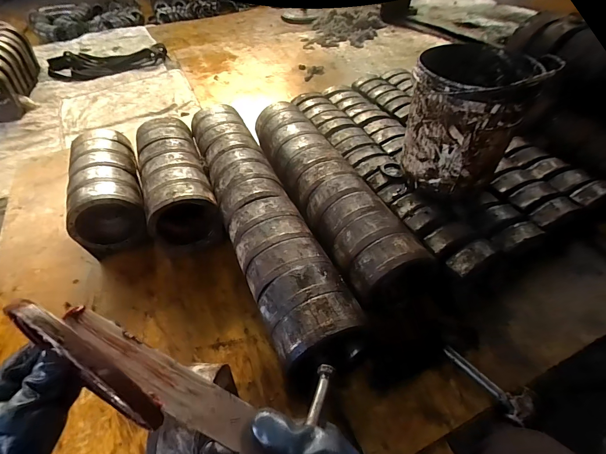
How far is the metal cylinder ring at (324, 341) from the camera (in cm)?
78.7
